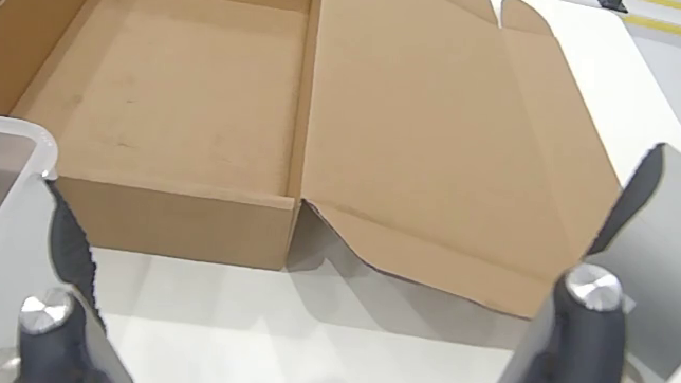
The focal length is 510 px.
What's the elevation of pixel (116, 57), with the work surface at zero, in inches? 0.0 inches
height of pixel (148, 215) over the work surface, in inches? 1.6 inches
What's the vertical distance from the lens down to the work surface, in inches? 11.0 inches
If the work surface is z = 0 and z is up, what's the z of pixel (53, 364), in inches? 7.9 inches
